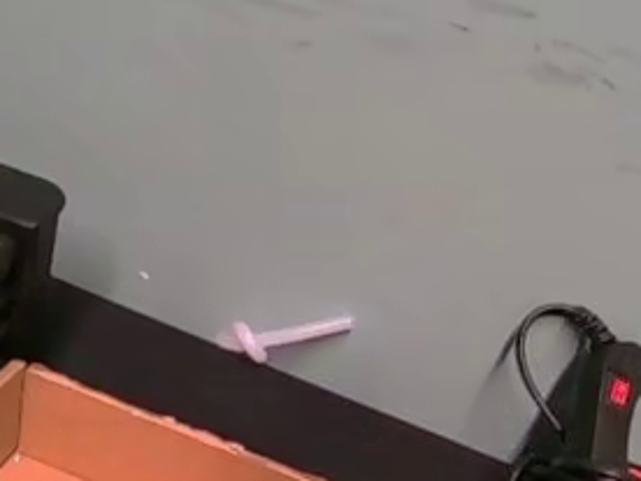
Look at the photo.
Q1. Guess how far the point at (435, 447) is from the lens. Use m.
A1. 0.394m

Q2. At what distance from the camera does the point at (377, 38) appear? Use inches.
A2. 13.9in

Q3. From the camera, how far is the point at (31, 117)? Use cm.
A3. 41.5cm

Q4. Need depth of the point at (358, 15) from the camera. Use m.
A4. 0.351m

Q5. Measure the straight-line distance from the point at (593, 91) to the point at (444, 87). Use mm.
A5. 55mm

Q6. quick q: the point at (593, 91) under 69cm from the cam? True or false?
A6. true

